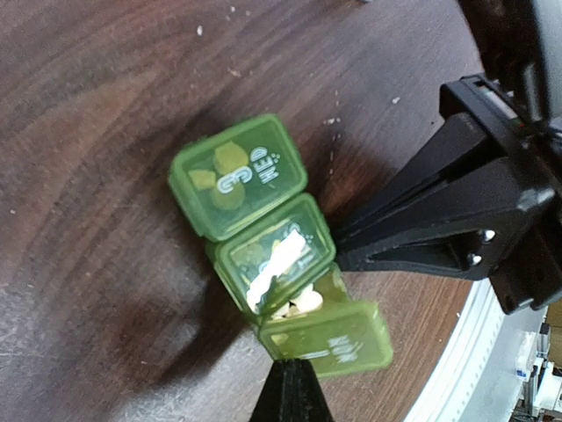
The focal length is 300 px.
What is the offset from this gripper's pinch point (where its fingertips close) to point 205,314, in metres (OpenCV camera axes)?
(-0.033, -0.017, 0.014)

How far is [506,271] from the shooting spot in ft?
0.349

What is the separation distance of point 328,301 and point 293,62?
10.8cm

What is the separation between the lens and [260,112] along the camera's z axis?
0.119m

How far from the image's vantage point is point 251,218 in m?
0.089

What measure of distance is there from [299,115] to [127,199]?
82 millimetres

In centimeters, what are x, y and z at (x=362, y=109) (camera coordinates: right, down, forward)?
(4.1, -6.1, 15.2)

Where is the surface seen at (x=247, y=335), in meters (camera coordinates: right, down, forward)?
(-0.017, 0.048, 0.116)

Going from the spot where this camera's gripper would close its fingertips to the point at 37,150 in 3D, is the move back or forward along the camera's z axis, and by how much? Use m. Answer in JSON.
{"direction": "back", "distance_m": 0.020}

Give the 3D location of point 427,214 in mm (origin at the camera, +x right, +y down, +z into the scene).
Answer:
(47, -2, 94)

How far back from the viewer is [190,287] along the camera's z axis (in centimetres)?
10.4

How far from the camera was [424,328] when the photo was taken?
7.42 inches

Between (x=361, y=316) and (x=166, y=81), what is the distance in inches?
4.20

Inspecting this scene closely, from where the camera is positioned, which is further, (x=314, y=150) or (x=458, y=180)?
(x=314, y=150)

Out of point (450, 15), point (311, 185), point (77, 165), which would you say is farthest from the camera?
point (450, 15)

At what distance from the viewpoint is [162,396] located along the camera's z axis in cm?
9.6

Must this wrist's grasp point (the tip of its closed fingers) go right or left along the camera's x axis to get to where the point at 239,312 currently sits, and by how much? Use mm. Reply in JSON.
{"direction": "left", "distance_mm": 21}

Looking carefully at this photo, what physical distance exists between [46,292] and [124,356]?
36mm

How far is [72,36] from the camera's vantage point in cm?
7.6

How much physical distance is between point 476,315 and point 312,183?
23.2 centimetres

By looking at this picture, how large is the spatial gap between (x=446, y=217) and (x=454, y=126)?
39 mm

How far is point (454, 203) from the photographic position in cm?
8.8

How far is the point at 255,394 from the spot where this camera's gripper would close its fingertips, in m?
0.039

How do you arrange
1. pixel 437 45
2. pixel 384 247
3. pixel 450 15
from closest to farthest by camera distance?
pixel 384 247 < pixel 437 45 < pixel 450 15

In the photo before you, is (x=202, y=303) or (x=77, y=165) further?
(x=202, y=303)

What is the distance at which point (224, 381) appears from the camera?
0.361ft
